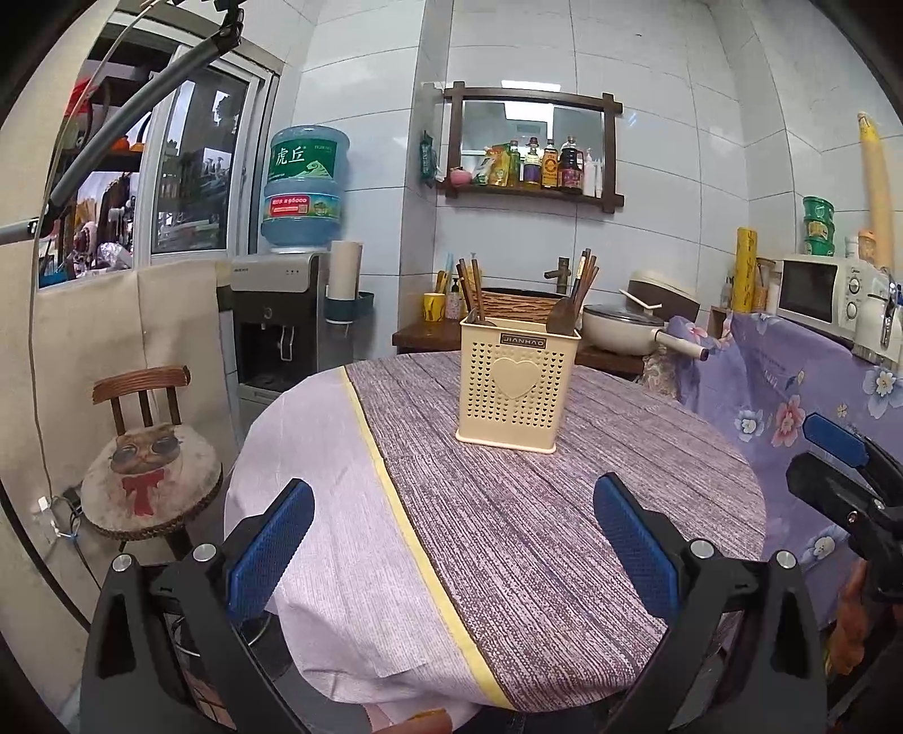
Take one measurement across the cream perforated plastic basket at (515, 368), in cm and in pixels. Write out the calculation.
Physical span ~ 13.0 cm
Edges: (460, 377), (566, 391)
Span in the image = sqrt((566 - 460)**2 + (391 - 377)**2) = 107 px
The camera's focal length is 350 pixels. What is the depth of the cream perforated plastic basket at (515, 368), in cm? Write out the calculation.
Distance from the camera = focal length * physical span / span in the image = 350 * 13.0 / 107 = 42.5 cm
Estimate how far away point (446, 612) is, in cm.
20.4
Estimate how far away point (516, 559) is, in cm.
25.7
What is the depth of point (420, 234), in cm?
121.6
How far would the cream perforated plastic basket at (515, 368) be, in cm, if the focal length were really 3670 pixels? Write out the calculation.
Distance from the camera = focal length * physical span / span in the image = 3670 * 13.0 / 107 = 445.9 cm
